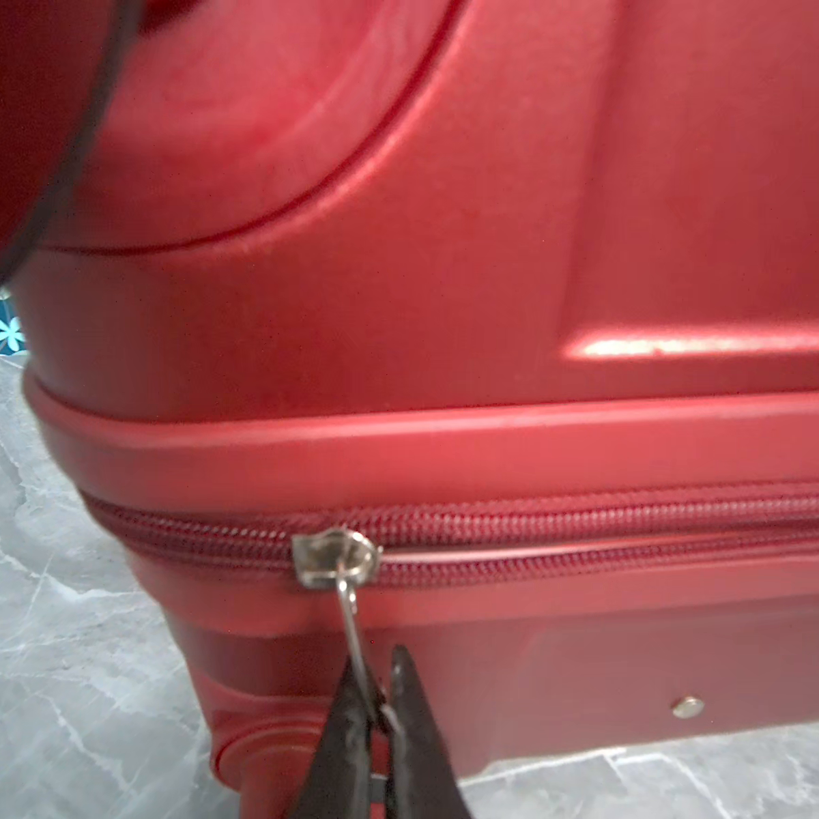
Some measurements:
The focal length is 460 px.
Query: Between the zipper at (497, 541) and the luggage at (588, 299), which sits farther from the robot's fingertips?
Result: luggage
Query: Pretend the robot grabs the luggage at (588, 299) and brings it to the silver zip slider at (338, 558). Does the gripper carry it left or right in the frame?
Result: left
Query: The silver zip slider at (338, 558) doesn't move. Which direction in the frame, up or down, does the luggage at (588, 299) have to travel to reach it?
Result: down
